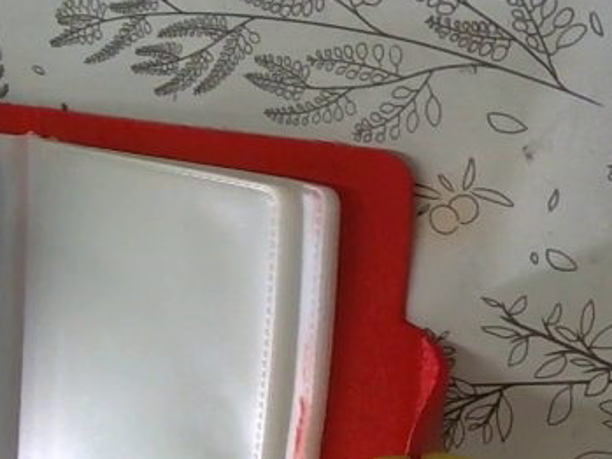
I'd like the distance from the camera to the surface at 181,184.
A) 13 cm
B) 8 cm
A
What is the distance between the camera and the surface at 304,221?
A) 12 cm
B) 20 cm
A
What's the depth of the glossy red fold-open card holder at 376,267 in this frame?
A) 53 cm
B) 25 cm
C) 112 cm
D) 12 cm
D
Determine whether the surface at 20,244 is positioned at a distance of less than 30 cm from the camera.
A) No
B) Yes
B
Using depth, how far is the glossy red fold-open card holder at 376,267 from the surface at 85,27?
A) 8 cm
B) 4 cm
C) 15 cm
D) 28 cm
A
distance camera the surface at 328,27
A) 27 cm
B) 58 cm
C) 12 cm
C
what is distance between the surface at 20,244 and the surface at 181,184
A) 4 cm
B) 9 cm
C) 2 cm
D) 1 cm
A
